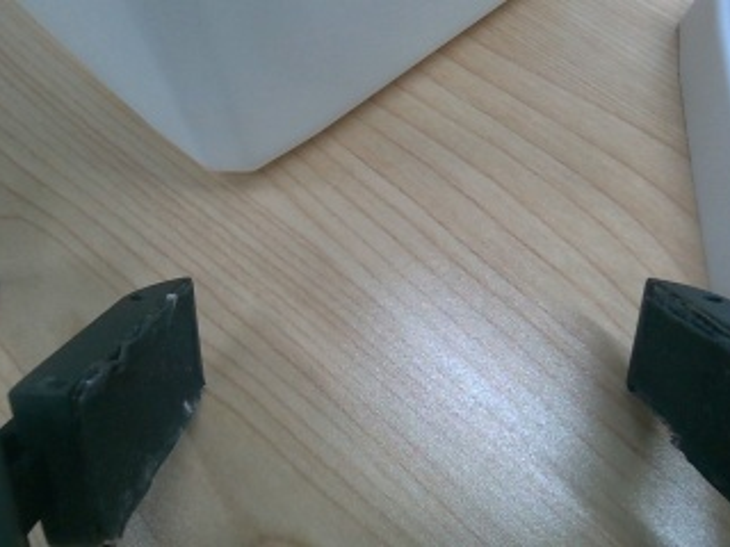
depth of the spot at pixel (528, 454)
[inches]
Around 3.7 in

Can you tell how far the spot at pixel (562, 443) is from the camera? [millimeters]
Around 94 mm

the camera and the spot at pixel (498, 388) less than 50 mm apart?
No

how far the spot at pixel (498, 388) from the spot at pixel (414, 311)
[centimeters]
Around 2.4 cm

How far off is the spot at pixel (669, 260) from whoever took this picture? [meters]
Around 0.112 m

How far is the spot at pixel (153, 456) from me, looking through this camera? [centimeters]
Around 7.2 cm

